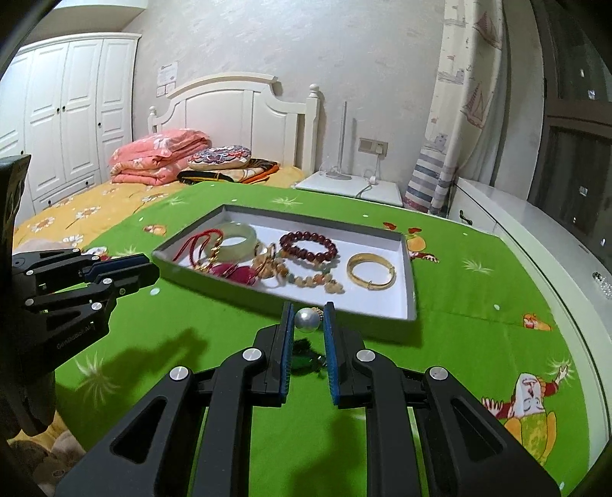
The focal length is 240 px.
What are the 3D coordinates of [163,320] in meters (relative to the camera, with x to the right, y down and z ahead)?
(-0.145, 0.068, 0.198)

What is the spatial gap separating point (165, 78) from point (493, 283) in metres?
2.44

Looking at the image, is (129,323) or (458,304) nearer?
(129,323)

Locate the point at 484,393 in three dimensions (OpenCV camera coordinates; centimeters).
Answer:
(15.8, 12.5, 13.8)

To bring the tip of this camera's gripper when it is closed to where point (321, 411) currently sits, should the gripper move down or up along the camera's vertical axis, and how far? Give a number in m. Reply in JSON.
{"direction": "down", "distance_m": 0.078}

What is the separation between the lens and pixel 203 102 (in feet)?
4.46

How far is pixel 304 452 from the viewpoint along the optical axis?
114mm

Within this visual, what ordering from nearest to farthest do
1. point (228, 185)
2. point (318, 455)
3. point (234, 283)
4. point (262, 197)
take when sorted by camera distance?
point (318, 455) → point (234, 283) → point (262, 197) → point (228, 185)

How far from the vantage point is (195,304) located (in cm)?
22.3

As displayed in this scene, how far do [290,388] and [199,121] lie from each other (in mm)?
1871

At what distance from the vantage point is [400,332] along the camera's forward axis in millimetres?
187

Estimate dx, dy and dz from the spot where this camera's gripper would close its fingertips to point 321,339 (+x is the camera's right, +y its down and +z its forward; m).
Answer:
(0.011, 0.041, 0.071)

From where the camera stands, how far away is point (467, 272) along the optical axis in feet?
0.98

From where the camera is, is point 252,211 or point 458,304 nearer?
point 458,304

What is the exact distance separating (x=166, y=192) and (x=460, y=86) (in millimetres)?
1519

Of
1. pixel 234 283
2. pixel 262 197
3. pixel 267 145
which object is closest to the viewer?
pixel 234 283

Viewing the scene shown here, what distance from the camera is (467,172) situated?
29.69 inches

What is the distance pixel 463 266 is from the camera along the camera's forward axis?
12.20 inches

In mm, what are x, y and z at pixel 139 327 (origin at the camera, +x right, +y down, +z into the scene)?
(-169, 76, 185)

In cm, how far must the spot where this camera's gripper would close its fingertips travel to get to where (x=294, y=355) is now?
6.8

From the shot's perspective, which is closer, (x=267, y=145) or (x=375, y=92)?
(x=375, y=92)

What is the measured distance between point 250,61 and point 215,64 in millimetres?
310

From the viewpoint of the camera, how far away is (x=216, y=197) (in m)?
0.49

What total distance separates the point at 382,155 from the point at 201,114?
1330mm

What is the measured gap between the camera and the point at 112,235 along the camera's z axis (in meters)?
0.33

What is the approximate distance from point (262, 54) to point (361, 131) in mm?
867

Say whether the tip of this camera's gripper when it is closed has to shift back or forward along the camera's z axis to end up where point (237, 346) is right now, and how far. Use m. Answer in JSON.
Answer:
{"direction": "forward", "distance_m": 0.058}
